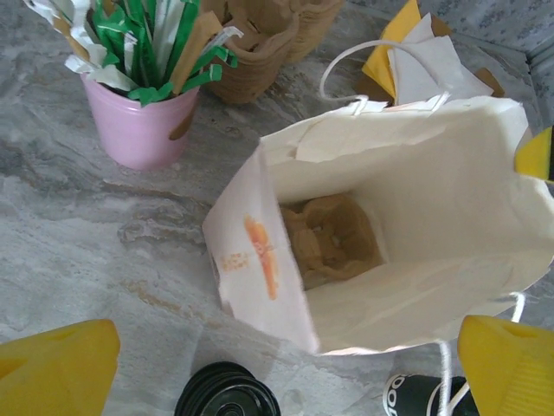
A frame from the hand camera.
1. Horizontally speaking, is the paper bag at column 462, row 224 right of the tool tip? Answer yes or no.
Yes.
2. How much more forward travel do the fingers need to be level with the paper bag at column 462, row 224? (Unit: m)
0.21 m.
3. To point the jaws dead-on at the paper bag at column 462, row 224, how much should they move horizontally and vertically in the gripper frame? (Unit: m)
0.16 m to the right, 0.08 m down.
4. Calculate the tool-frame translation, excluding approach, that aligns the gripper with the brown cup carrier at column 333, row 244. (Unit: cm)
6 cm to the right, 15 cm down.
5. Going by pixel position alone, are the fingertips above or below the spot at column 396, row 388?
Above.
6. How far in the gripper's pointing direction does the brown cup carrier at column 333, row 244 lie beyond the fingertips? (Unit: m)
0.30 m.
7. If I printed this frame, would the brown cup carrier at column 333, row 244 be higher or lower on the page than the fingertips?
Higher.
